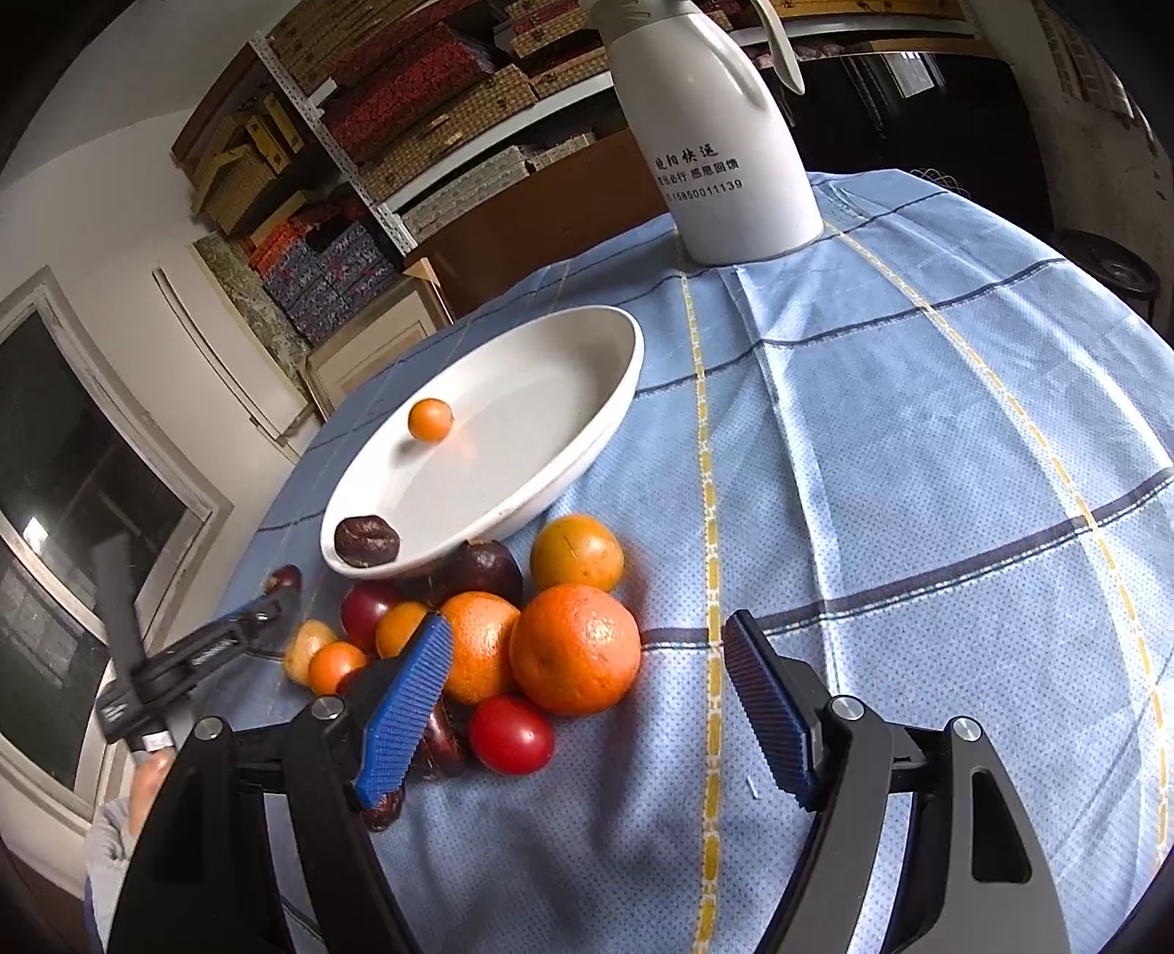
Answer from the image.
From the camera's own point of view, is the dark brown fruit at (x=365, y=541) toward its right or left?
left

A helper must lay a rope straight from the camera to one object. Which requires the shortest rope, the white thermos jug or the red tomato at (x=511, y=733)?
the red tomato

If the white thermos jug were turned to face toward the red tomato at (x=511, y=733), which way would it face in the image, left or right?
left

Trimming the image from the top edge downward, which of the dark brown fruit at (x=365, y=541) or the white thermos jug stays visible longer?
the dark brown fruit

Is it true that the dark brown fruit at (x=365, y=541) is anywhere but the right half of the image?
yes

If the red tomato at (x=511, y=733) were knocked directly away from the white thermos jug, would it slide toward the right or left edge of the picture?
left

